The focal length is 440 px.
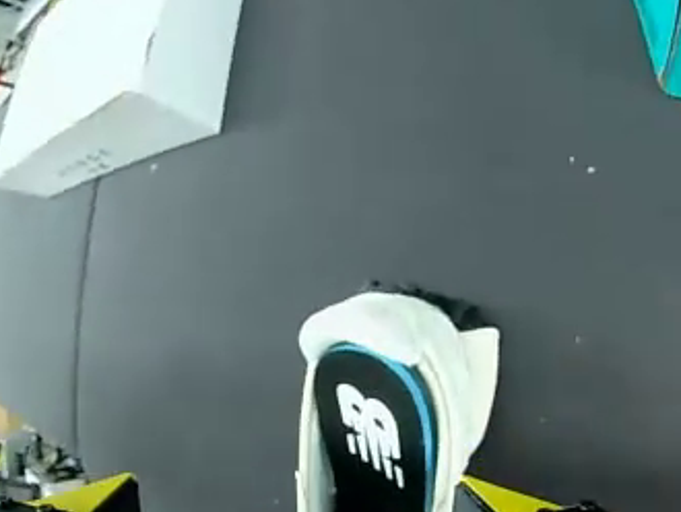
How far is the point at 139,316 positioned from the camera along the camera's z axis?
40.5cm

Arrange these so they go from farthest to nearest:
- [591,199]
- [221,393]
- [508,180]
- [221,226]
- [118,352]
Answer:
1. [118,352]
2. [221,226]
3. [221,393]
4. [508,180]
5. [591,199]

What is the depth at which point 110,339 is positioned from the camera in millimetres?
425

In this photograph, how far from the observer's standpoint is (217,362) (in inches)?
13.62

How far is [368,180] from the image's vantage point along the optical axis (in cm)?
30.7

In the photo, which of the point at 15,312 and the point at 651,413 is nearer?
the point at 651,413

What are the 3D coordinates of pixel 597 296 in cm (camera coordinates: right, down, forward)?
(15.1, 1.7, 22.4)

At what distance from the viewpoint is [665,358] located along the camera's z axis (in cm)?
19.7

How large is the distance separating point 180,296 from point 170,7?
270mm

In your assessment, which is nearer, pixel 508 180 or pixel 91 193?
pixel 508 180

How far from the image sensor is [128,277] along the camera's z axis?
42.3 centimetres

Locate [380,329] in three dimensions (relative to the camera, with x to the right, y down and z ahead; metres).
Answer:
(0.016, 0.028, 0.170)

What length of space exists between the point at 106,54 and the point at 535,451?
1.563 feet

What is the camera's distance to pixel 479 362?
0.23 metres

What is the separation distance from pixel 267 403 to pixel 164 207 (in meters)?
0.22

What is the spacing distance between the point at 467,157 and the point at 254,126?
0.615 feet

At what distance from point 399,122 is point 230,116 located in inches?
6.62

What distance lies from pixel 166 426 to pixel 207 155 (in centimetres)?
25.9

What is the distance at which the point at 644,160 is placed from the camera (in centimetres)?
22.0

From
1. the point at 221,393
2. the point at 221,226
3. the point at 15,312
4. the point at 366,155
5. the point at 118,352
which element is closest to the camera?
the point at 366,155

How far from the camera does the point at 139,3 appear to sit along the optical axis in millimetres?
341

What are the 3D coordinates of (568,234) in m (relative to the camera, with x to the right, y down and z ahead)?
(0.137, -0.018, 0.238)

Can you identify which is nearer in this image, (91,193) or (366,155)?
(366,155)
